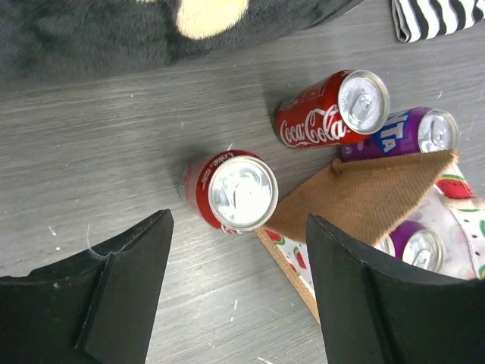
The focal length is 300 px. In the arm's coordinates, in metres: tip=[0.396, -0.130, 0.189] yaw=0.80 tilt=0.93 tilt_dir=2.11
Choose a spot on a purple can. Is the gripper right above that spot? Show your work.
Purple can: pixel (418, 246)
Going straight down, the gripper lands at: (209, 206)
Offset right in the picture ~ 0.201 m
Offset up in the picture ~ -0.039 m
Picture right, in the arm's axes = (cos(yaw), sin(yaw)) = (cos(0.80), sin(0.80)) = (0.697, 0.717)
Picture up, in the arm's axes = (-sin(yaw), cos(yaw)) = (-0.717, 0.697)
Move = offset right * picture right + offset up * picture up = 0.201 * (0.697, 0.717) + (-0.039) * (-0.717, 0.697) = (0.168, 0.117) m
Target = tip + move = (0.396, -0.130) + (0.168, 0.117) = (0.564, -0.013) m
Length of the move = sqrt(0.168**2 + 0.117**2) = 0.205 m
Lined up (within 0.02 m)? 0.205 >= 0.02, so no
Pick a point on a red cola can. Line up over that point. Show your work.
Red cola can: pixel (229, 186)
Going straight down, the gripper lands at: (209, 206)
Offset right in the picture ~ 0.014 m
Offset up in the picture ~ 0.015 m
Picture right, in the arm's axes = (cos(yaw), sin(yaw)) = (cos(0.80), sin(0.80)) = (0.697, 0.717)
Picture up, in the arm's axes = (-sin(yaw), cos(yaw)) = (-0.717, 0.697)
Move = offset right * picture right + offset up * picture up = 0.014 * (0.697, 0.717) + 0.015 * (-0.717, 0.697) = (-0.001, 0.020) m
Target = tip + move = (0.396, -0.130) + (-0.001, 0.020) = (0.395, -0.110) m
Length of the move = sqrt((-0.001)**2 + 0.020**2) = 0.02002 m
Already lined up (within 0.02 m)? 0.02002 >= 0.02, so no
